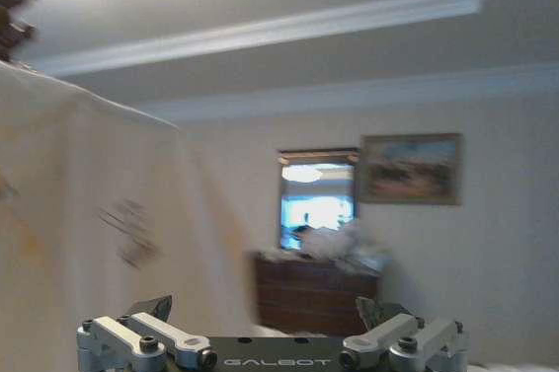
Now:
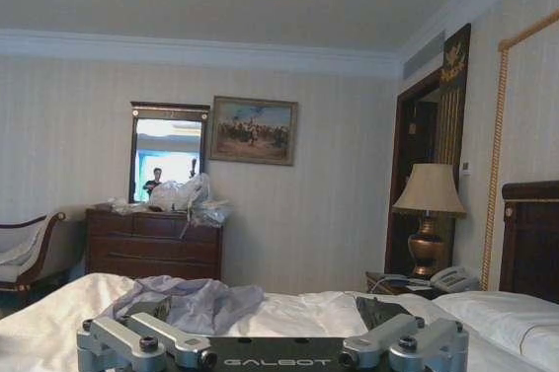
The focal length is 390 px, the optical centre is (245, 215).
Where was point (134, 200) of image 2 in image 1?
[285, 248]
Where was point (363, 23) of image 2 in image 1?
[547, 29]
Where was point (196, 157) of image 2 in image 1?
[346, 201]
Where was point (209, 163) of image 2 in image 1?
[362, 206]
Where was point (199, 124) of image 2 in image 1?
[349, 167]
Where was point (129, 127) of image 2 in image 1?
[278, 175]
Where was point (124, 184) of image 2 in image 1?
[274, 231]
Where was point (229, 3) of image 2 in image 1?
[377, 40]
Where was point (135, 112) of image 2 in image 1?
[283, 160]
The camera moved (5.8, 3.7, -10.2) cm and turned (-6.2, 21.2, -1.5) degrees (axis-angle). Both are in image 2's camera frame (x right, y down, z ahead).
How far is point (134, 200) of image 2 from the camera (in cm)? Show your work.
Match in image 1: (285, 248)
Lens distortion: small
With the camera's turn undone = (285, 248) rotated by (6.2, -21.2, 1.5) degrees = (138, 205)
Disparity in y = 205 - 200 = 5 px, too small to triangulate
Depth ≈ 366.0 cm
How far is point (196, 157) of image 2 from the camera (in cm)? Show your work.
Match in image 1: (346, 201)
Lens distortion: small
With the camera's turn undone = (346, 201) rotated by (6.2, -21.2, 1.5) degrees = (200, 160)
Disparity in x = 200 - 196 = 4 px, too small to triangulate
Depth ≈ 366.9 cm
